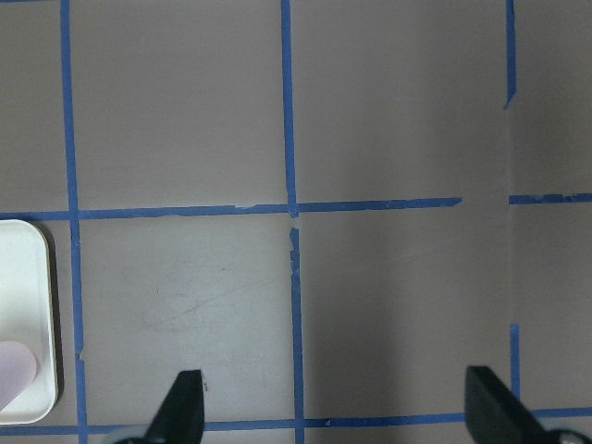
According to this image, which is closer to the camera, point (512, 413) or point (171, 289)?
point (512, 413)

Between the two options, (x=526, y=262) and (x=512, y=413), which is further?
(x=526, y=262)

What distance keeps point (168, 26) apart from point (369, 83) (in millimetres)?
228

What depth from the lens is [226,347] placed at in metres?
0.478

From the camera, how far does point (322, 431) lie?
18.91 inches

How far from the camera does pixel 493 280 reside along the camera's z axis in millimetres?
477

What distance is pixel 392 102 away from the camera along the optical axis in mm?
472

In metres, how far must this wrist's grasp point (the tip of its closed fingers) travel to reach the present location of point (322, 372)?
0.337

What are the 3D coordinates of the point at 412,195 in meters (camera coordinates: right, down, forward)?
(0.125, -0.031, 0.474)

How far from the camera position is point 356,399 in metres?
0.480

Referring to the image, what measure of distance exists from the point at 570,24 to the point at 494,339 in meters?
0.358

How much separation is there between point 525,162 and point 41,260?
54.5 cm

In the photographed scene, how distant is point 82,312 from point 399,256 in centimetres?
35.7

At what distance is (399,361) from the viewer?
0.479 meters

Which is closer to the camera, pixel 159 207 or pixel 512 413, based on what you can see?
pixel 512 413

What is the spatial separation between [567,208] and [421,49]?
9.42 inches

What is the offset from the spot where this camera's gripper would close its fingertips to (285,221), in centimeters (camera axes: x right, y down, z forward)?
(-2.7, -6.0, 31.4)

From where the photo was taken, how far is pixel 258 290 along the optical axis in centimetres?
47.7

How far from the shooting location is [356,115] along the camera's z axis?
47.2 cm

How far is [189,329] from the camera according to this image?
0.478 meters

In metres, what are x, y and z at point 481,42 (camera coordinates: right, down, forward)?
(0.201, -0.200, 0.470)

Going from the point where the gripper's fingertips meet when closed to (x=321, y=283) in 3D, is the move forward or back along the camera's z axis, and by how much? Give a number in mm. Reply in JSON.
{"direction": "forward", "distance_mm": 316}

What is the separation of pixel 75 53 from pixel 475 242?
488 mm

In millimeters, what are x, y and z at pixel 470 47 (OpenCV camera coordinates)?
(188, -193, 470)

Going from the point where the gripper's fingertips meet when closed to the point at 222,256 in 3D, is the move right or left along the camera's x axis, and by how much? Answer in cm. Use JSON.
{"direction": "left", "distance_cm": 9.7}
